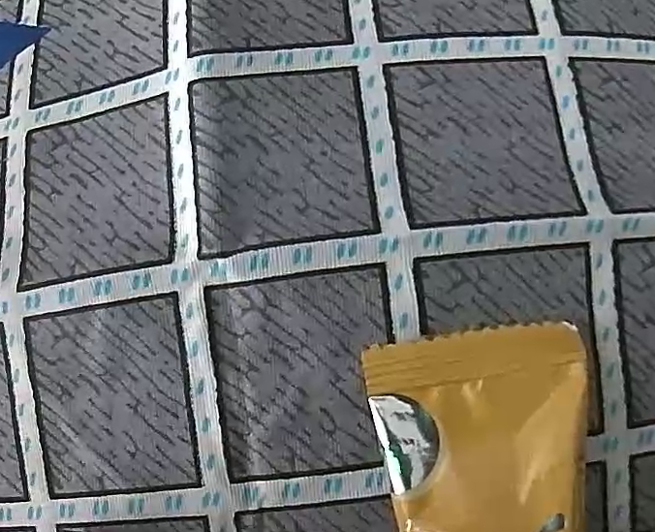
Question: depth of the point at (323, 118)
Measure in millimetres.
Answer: ~158 mm

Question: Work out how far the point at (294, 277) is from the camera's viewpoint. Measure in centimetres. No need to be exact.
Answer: ~15 cm

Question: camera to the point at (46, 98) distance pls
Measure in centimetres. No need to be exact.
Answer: ~16 cm

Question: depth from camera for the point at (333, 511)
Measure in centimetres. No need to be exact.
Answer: ~14 cm

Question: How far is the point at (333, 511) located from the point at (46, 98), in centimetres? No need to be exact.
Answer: ~15 cm

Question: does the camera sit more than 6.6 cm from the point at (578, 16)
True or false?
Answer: true

